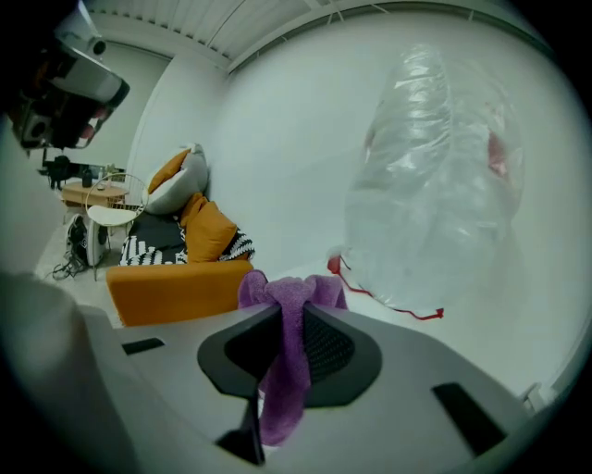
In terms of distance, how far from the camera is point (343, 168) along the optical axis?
0.497 meters

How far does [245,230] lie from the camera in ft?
2.744

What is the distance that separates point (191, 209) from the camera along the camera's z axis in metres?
1.057

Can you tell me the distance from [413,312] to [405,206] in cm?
17.3

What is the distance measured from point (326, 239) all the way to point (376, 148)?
0.391m

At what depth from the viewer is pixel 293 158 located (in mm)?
647

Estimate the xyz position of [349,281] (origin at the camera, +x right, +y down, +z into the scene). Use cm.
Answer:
(8.1, 7.2, 20.3)

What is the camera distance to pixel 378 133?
159 mm

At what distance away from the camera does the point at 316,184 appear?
1.850 feet

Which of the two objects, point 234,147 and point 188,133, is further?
point 188,133

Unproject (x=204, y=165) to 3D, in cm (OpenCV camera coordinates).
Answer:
(-94.0, -71.6, 117.9)

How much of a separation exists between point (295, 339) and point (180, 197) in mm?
1476

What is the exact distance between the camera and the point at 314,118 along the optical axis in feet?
1.925

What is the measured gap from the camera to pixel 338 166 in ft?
1.679

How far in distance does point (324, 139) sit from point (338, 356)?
0.710m

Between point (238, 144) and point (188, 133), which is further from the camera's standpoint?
point (188, 133)

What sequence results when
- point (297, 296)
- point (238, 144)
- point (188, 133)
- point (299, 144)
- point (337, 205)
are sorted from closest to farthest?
point (297, 296) → point (337, 205) → point (299, 144) → point (238, 144) → point (188, 133)
